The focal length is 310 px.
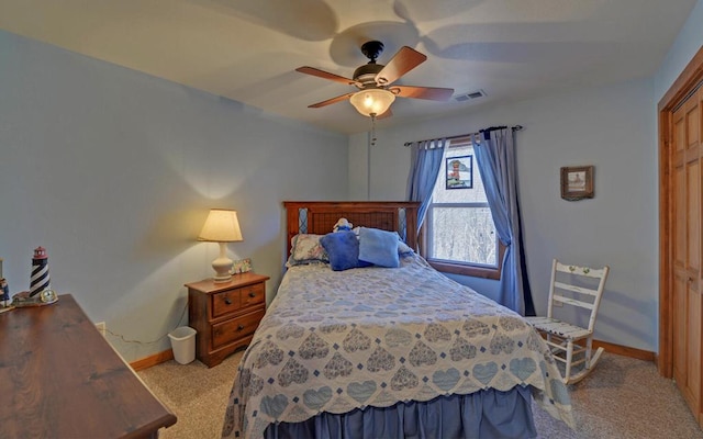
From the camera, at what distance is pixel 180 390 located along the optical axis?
2.29 metres

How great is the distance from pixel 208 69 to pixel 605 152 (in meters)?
3.62

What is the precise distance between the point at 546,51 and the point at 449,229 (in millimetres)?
2113

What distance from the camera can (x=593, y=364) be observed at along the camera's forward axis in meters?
2.44

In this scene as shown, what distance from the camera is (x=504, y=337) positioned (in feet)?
5.41

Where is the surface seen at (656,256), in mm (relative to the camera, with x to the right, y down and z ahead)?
(2629, 317, 2650)

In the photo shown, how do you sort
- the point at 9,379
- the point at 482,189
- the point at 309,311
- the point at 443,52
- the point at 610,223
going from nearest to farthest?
the point at 9,379, the point at 309,311, the point at 443,52, the point at 610,223, the point at 482,189

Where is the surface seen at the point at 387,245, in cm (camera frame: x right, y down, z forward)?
(37, 26, 315)

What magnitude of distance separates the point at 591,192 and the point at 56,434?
374 cm

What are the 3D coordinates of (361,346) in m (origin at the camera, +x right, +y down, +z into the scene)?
(0.05, 0.64, 1.55)

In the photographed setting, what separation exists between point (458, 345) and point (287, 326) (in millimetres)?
902

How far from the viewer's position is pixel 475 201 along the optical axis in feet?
12.0

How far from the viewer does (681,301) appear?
2.23 meters

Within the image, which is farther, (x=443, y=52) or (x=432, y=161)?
(x=432, y=161)

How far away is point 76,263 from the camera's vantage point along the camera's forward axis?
2291 mm

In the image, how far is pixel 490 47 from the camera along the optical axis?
2221mm

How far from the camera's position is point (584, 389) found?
2.27 meters

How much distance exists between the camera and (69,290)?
2.26 meters

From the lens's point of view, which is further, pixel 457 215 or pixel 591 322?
pixel 457 215

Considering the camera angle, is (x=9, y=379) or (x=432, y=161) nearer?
(x=9, y=379)

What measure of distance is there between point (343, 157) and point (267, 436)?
377cm

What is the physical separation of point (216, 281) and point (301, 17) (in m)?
2.28

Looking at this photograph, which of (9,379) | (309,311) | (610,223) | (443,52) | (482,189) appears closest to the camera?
(9,379)
